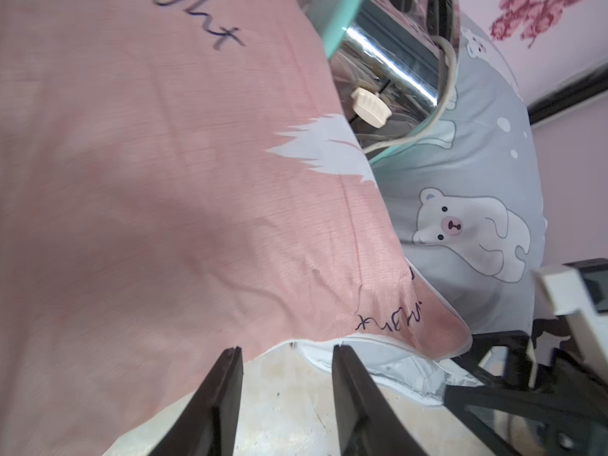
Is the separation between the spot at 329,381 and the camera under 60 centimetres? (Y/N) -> Y
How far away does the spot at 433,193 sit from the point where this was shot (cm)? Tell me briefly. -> It's roughly 31.9 centimetres from the lens.
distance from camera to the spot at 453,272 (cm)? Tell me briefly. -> About 29.9 centimetres from the camera.
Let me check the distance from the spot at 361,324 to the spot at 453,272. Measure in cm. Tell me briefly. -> roughly 15.7 centimetres
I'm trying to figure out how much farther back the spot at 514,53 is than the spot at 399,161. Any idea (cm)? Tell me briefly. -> That's about 26.0 centimetres.
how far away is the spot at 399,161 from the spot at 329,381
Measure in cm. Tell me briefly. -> I'd say 28.0 centimetres.
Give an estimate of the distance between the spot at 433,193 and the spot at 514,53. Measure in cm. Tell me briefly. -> Straight line: 54.5 centimetres.
